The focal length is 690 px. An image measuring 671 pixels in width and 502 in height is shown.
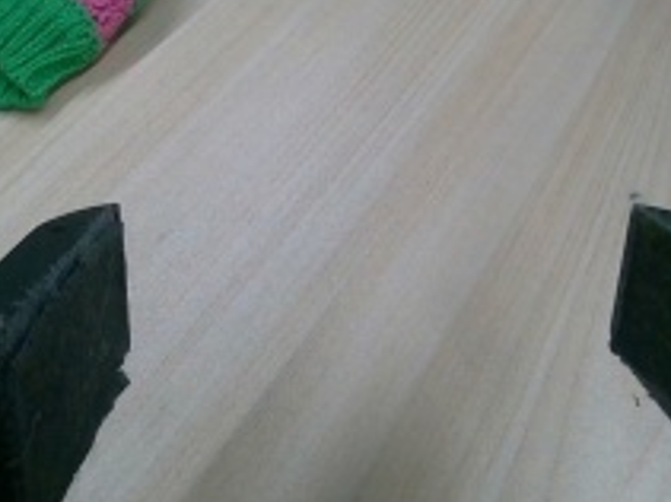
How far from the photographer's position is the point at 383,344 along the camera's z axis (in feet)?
0.486

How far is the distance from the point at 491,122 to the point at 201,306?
8.9cm

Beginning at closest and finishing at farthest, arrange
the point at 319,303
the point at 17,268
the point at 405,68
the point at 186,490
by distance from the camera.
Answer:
the point at 17,268
the point at 186,490
the point at 319,303
the point at 405,68

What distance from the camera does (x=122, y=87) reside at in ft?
0.578

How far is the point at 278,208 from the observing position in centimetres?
16.2

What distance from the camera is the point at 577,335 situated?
0.153 m

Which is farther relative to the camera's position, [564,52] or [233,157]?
[564,52]

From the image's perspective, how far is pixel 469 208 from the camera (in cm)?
16.7

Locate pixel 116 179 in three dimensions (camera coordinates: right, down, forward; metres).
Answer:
(-0.053, -0.017, 0.162)

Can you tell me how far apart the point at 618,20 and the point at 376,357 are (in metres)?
0.131

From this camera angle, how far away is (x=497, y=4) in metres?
0.202

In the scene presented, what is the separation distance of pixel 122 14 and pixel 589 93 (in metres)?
0.127

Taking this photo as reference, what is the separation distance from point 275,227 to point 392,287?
0.099 ft

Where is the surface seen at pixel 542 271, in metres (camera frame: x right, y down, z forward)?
(0.047, 0.004, 0.160)

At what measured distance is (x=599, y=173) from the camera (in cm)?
17.4

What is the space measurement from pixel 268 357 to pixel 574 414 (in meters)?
0.063

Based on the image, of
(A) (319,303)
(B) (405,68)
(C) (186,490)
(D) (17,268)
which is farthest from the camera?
(B) (405,68)

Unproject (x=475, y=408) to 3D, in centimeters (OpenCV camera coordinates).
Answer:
(2.8, 3.2, 14.3)

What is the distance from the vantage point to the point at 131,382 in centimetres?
13.9

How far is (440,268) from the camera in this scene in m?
0.158

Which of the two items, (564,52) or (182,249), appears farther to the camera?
(564,52)

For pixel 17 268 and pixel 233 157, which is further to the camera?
pixel 233 157

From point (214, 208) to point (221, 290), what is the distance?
0.070 ft
